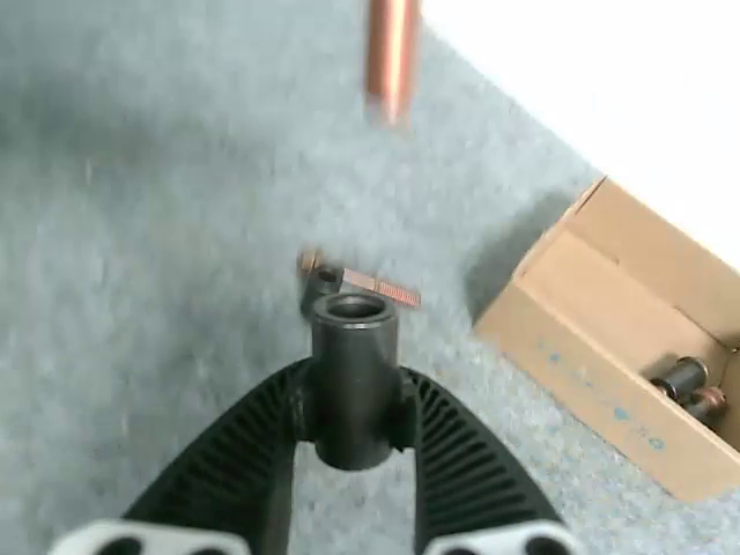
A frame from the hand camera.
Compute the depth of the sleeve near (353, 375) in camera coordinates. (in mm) Looking through the camera, the sleeve near (353, 375) is about 108mm away.
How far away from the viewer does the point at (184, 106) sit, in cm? From where the picture was taken, the point at (184, 106) is about 34.6cm away.
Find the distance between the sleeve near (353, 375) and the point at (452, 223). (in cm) Straight-line distance, the sleeve near (353, 375) to the point at (452, 223): 27.0cm.
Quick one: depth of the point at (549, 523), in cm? Relative to the camera, the point at (549, 523) sits at a depth of 7.8cm.
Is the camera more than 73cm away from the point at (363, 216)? nope
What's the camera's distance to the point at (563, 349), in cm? In camera coordinates, the point at (563, 349) has a depth of 28.2cm.
